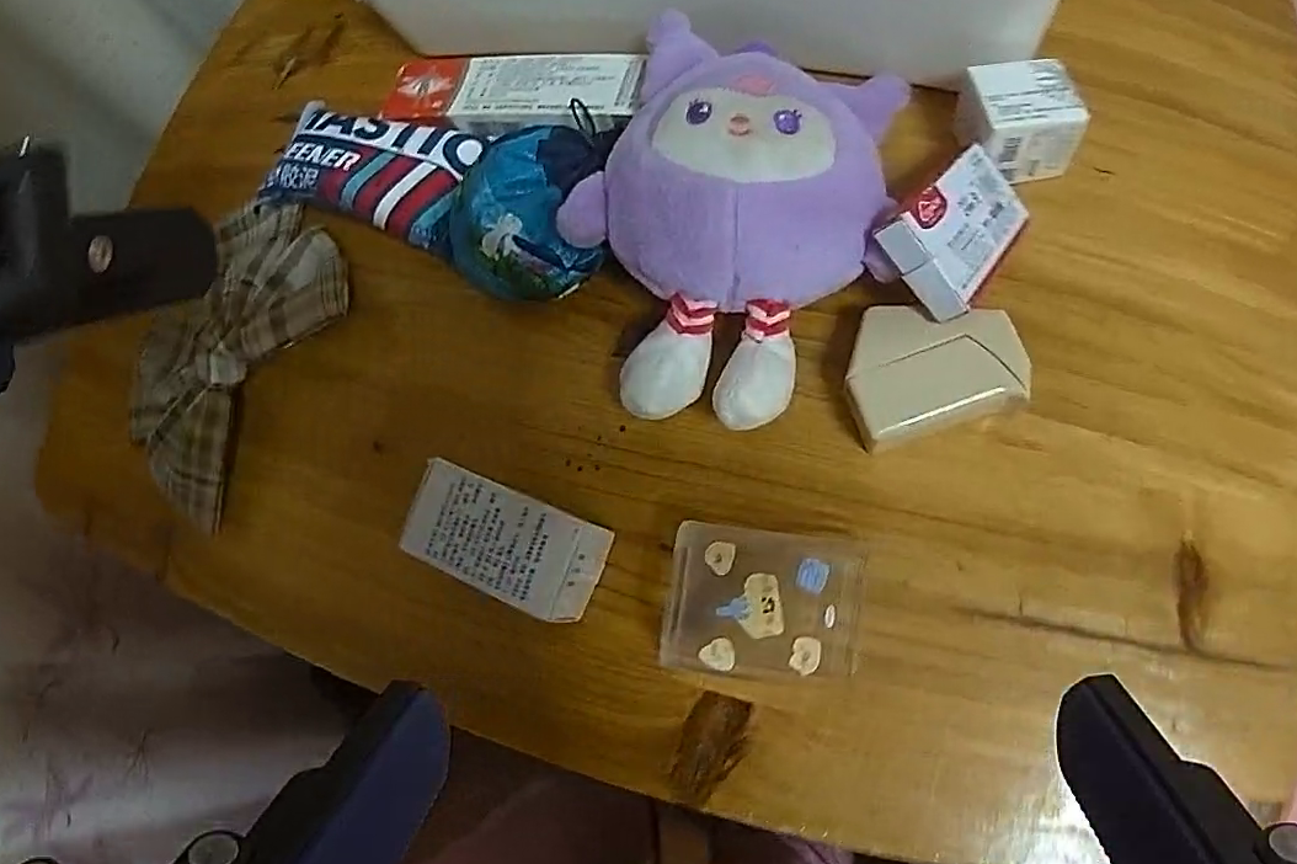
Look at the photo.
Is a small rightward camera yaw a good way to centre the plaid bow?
no
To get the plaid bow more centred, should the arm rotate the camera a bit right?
no
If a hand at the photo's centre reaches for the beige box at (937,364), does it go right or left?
right
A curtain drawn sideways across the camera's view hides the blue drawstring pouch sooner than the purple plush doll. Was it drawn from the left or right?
left
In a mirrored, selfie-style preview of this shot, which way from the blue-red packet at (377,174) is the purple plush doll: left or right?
left
